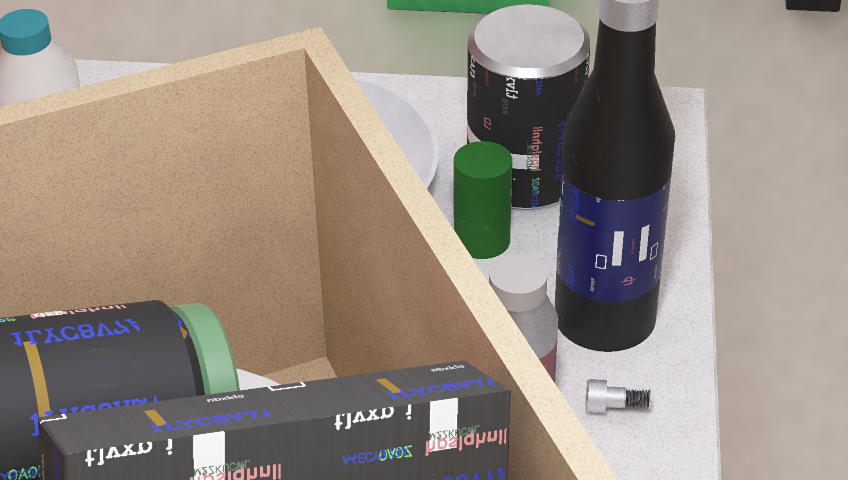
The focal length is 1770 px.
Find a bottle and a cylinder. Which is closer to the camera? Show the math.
Bottle: pixel (615, 187), depth ~ 93.7 cm
Cylinder: pixel (483, 198), depth ~ 104.8 cm
Compare the depths: 93.7 < 104.8
Answer: bottle
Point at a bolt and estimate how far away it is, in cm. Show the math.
Location: (613, 397)
Edge pixels: (586, 396), (650, 396)
Apparent span = 650 - 586 = 64 px
Physical span ~ 3.6 cm
Distance from the camera = focal length * physical span / apparent span = 1770 * 3.6 / 64 = 99.6 cm
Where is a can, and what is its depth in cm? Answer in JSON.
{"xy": [526, 92], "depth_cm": 104.7}
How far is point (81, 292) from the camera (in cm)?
91.3
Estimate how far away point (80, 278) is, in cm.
90.7
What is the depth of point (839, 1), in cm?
252.2
